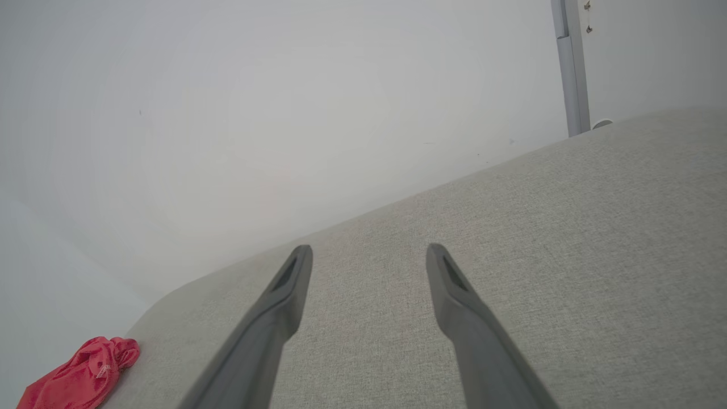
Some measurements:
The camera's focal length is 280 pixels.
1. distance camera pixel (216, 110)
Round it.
57 cm
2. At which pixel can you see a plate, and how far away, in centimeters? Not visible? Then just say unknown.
unknown
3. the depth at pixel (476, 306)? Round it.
8 cm
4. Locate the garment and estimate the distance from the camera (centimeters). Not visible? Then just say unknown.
(80, 375), 40 cm
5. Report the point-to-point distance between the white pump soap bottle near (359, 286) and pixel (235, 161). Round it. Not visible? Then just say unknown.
unknown
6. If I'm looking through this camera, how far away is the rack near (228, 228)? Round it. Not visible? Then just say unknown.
unknown
